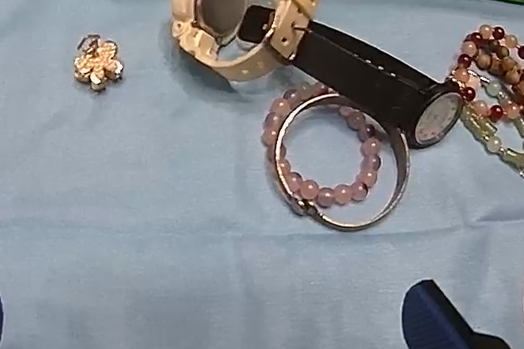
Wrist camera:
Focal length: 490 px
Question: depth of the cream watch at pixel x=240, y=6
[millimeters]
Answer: 220 mm.

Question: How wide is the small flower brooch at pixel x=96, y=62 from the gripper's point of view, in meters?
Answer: 0.024 m.

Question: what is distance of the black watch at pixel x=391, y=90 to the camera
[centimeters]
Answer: 18.9 cm.

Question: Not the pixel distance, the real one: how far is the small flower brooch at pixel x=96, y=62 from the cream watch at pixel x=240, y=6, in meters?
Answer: 0.071 m.

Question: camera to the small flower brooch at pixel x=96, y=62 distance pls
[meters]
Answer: 0.211 m.

